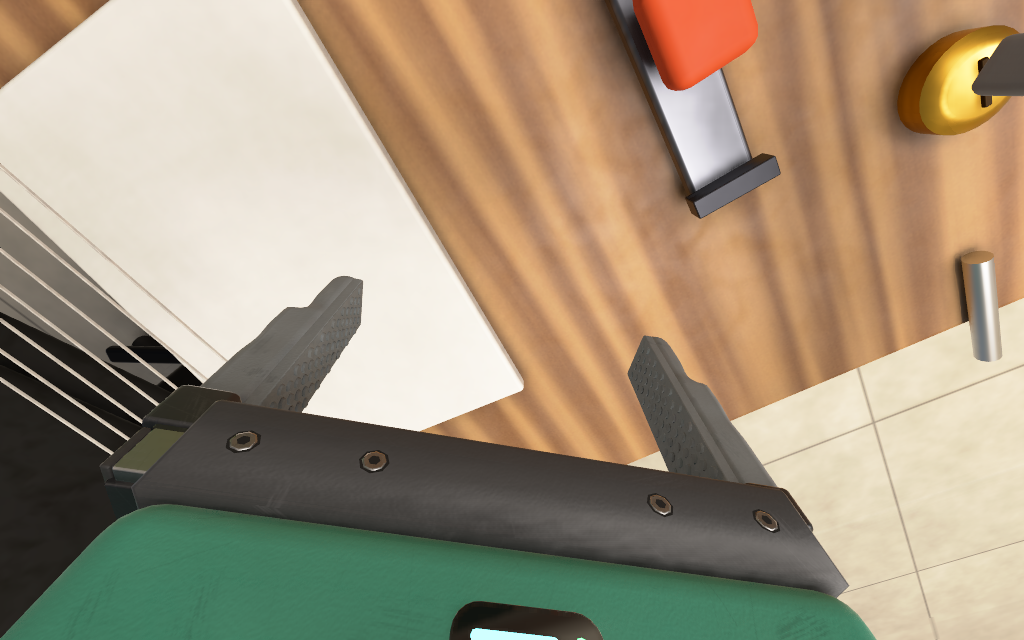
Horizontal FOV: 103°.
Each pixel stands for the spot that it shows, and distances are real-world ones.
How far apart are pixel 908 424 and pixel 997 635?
173.2cm

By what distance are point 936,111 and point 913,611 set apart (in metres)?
2.777

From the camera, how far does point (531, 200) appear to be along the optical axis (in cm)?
28.8

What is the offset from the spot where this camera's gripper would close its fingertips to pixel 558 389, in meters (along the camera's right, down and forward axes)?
(0.045, 0.058, 0.201)

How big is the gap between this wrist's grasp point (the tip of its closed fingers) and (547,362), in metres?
0.193

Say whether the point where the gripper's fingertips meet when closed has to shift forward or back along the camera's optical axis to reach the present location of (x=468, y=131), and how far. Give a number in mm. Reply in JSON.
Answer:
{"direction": "forward", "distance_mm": 102}

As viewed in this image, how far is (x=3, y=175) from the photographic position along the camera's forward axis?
265 millimetres

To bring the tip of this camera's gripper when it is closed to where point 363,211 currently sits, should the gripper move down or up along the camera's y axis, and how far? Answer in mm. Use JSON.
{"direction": "up", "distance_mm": 77}

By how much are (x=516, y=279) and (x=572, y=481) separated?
250 mm

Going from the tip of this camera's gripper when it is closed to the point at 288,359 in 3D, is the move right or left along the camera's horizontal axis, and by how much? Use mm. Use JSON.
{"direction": "left", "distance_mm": 54}

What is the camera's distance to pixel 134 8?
0.224m

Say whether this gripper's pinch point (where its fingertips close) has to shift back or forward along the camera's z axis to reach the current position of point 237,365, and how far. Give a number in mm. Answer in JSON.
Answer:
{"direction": "back", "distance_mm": 66}

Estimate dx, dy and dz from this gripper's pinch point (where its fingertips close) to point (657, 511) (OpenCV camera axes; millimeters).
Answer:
(29, 30, -93)

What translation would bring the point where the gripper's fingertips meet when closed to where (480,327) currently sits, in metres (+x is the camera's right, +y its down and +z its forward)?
(-0.021, 0.002, 0.153)

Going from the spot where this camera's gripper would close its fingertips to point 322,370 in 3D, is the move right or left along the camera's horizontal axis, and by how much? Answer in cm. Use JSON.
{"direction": "left", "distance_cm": 5.5}

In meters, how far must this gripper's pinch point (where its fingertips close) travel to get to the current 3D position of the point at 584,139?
0.169

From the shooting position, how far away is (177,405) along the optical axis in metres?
0.081

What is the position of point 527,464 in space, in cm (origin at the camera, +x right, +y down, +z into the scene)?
(0.3, 2.6, 7.5)

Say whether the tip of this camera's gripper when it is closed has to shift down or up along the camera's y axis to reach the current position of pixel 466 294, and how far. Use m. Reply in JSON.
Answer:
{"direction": "up", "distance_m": 0.023}

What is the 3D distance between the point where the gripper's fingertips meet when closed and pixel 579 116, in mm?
173
